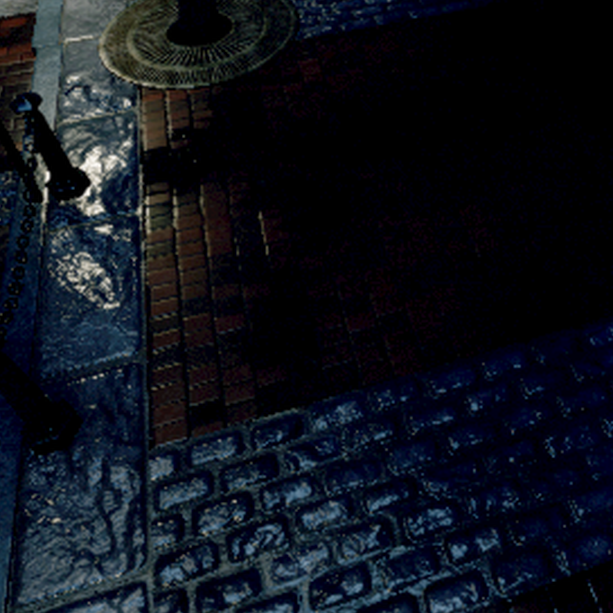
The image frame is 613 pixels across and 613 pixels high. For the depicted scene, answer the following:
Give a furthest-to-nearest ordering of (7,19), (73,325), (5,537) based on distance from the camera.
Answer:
1. (7,19)
2. (73,325)
3. (5,537)

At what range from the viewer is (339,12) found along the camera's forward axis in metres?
6.81

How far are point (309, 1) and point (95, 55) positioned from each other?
2.08m

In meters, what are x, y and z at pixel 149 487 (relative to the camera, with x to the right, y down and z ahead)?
(-0.76, 0.89, 4.27)

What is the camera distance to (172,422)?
4497 millimetres

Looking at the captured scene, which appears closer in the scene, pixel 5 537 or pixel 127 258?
pixel 5 537

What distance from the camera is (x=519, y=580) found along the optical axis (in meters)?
3.64

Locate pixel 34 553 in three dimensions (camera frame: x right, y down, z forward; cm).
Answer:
(-127, 115, 418)

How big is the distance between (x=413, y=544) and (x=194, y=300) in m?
2.09

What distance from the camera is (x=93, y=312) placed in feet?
16.5

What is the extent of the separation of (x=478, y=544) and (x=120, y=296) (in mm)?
2730

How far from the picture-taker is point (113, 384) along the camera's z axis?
4683 mm

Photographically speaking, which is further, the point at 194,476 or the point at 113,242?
the point at 113,242

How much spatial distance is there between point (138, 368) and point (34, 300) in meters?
0.95

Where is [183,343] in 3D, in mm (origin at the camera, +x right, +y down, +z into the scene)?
(-711, 181, 4807)

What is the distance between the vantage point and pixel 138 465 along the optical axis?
4352 millimetres

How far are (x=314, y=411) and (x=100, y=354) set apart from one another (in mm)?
1395

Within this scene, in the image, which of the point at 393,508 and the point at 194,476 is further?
the point at 194,476

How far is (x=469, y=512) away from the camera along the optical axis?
387 centimetres

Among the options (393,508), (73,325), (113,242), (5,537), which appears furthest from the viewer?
(113,242)

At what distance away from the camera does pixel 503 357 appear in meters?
4.33

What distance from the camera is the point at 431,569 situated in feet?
12.3

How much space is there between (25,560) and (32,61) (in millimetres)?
4767
